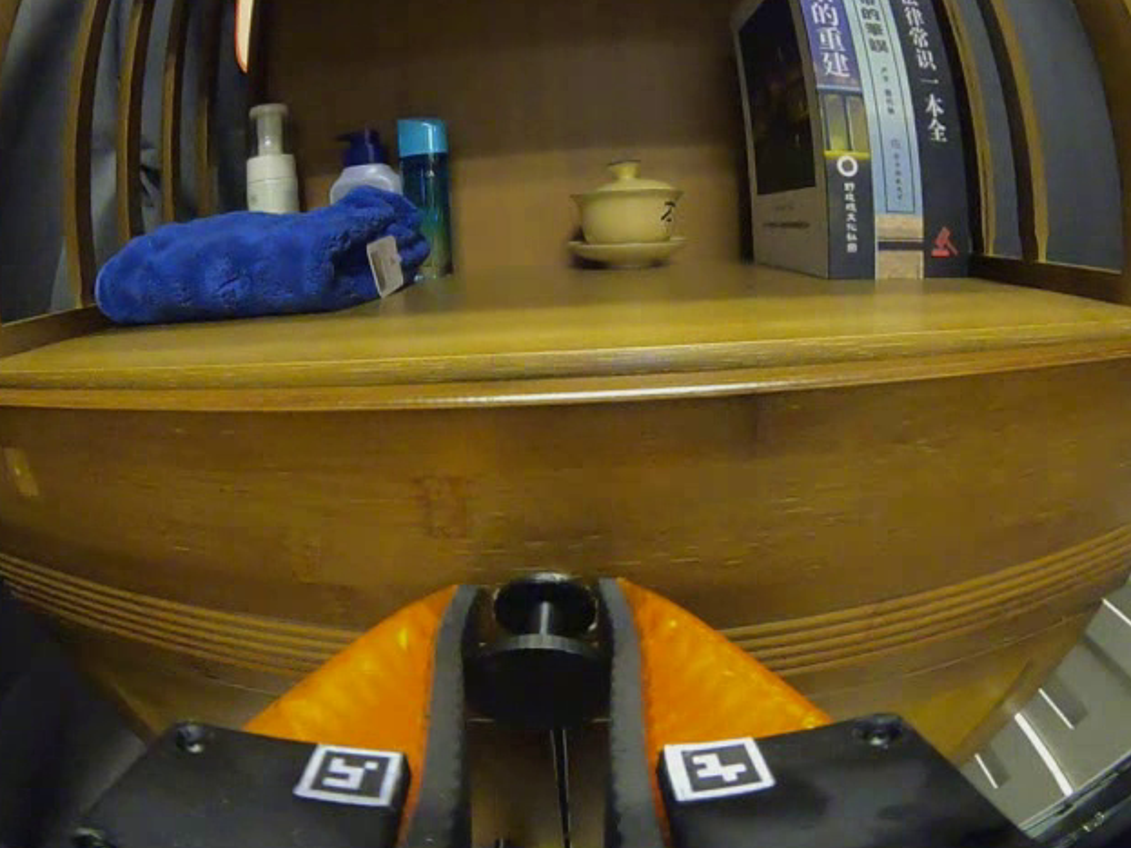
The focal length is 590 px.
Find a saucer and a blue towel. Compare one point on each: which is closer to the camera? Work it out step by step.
Saucer: at (618, 253), depth: about 40.2 cm
Blue towel: at (245, 262), depth: about 27.0 cm
Depths: 27.0 < 40.2
Closer to the camera: blue towel
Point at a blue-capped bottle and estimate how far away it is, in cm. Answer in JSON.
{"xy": [416, 131], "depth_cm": 41.4}
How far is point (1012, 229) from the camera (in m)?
0.258
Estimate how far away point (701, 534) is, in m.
0.161
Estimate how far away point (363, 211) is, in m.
0.337
